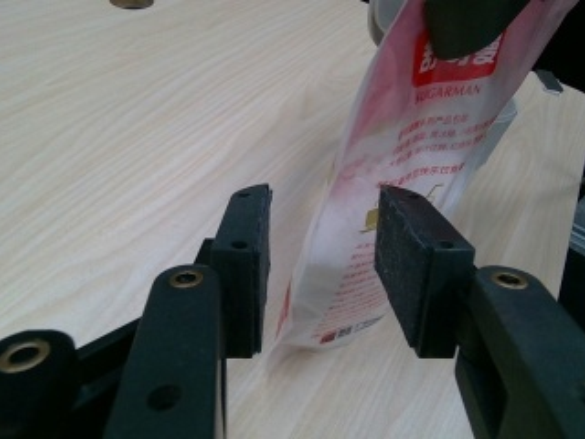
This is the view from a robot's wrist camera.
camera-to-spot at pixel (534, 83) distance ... 47.7 centimetres.
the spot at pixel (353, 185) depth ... 14.3 centimetres.
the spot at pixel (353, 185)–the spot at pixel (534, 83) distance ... 45.8 centimetres.
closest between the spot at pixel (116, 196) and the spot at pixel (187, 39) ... The spot at pixel (116, 196).
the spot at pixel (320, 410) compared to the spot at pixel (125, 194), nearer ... The spot at pixel (320, 410).
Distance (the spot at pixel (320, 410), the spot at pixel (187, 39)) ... 38.7 centimetres.
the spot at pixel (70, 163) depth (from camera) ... 28.7 centimetres.
